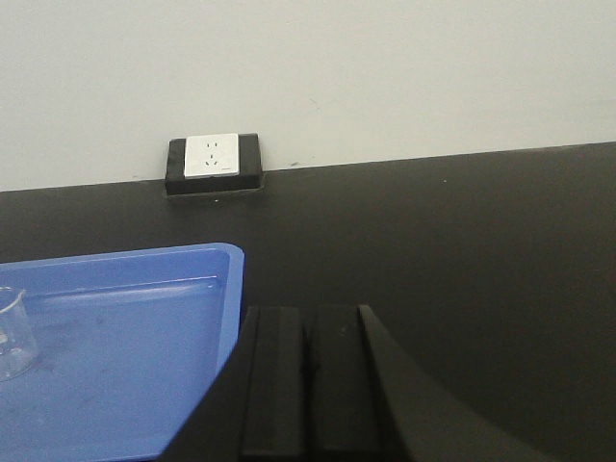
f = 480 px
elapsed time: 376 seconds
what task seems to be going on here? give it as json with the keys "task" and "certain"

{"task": "possibly moving a clear cup into or out of a blue tray", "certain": false}

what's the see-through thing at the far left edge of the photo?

it looks like a clear cup, partly cut off by the edge of the photo.

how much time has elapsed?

376 seconds have elapsed.

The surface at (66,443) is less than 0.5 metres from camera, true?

yes

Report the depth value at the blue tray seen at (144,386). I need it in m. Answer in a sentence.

The distance from the camera to the blue tray seen at (144,386) is 0.367 metres.

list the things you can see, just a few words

blue tray, clear cup, power outlet box, dark table, pale wall, gripper

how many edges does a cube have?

a cube has 12 edges.

